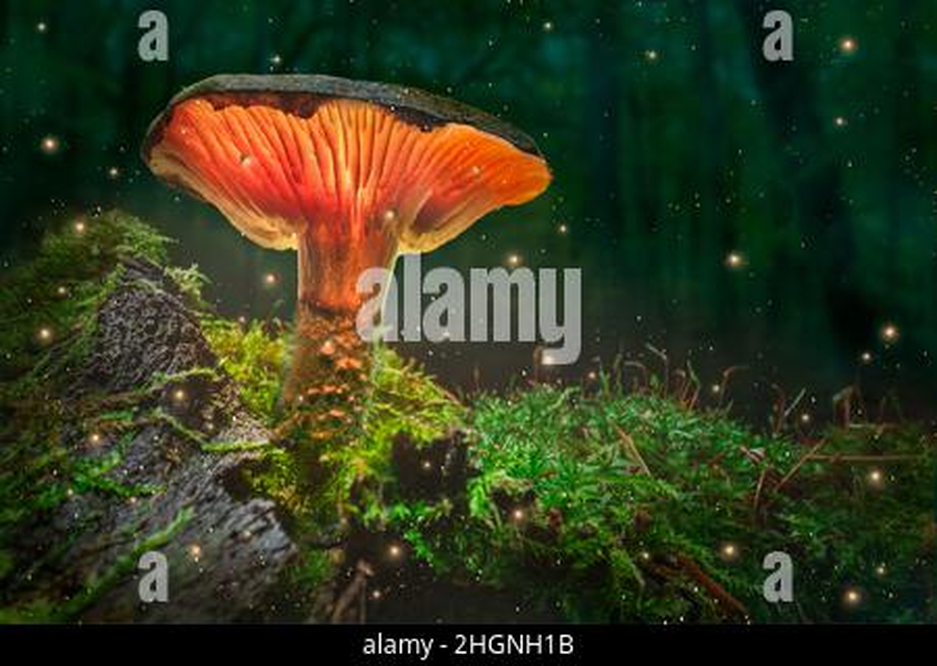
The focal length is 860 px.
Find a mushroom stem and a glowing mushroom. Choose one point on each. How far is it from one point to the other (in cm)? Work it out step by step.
Mushroom stem: pixel (332, 327), depth ≈ 15.0 cm
Glowing mushroom: pixel (338, 184), depth ≈ 14.6 cm
Offset in the image plane ≈ 2.4 cm
Depth offset = 15.0 - 14.6 = 0.4 cm
Distance = sqrt(offset in the image plane^2 + depth offset^2) = sqrt(2.4^2 + 0.4^2) = 2.4 cm
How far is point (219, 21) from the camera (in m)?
0.220
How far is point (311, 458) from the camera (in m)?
0.133
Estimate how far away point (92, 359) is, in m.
0.134
